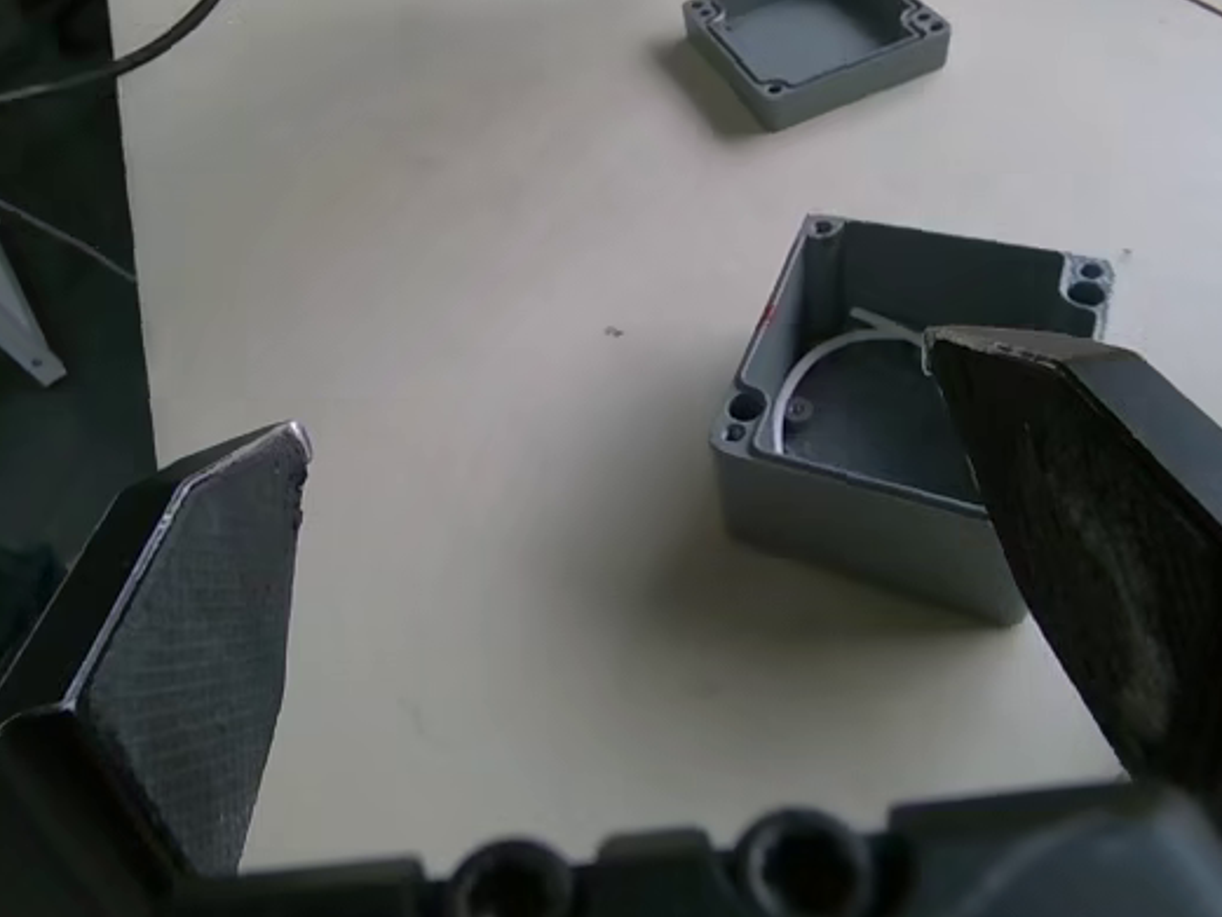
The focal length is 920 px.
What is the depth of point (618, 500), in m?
0.242
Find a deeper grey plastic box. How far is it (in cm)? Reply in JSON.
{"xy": [871, 496], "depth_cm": 18.5}
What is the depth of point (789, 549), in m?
0.220
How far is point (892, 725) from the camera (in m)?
0.195
